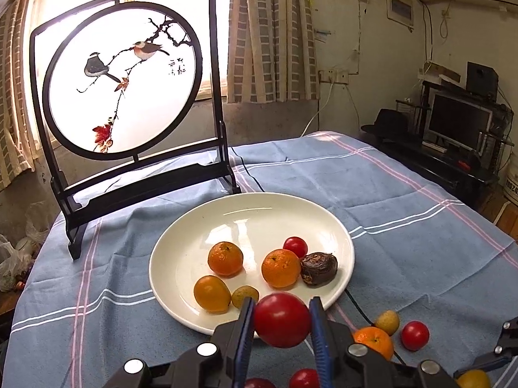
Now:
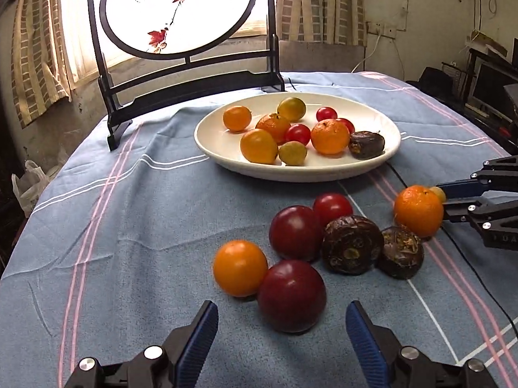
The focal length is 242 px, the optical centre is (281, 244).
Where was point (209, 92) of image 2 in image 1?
[161, 191]
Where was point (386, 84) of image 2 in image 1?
[341, 147]
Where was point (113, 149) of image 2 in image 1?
[75, 259]
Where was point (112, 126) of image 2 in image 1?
[71, 230]
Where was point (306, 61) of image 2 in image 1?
[260, 119]
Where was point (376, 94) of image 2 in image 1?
[331, 166]
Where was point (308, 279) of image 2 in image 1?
out of view
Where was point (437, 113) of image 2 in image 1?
[394, 179]
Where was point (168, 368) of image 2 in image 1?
on the gripper
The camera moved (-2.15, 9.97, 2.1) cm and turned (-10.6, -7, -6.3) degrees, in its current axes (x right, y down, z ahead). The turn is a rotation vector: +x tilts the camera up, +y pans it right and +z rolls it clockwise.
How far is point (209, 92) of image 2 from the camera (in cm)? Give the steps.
In image 1: (161, 191)
Lens distortion: too large to triangulate
Depth ≈ 39.8 cm
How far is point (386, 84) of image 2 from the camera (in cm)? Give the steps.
In image 1: (341, 147)
Lens distortion: too large to triangulate
Depth ≈ 54.8 cm
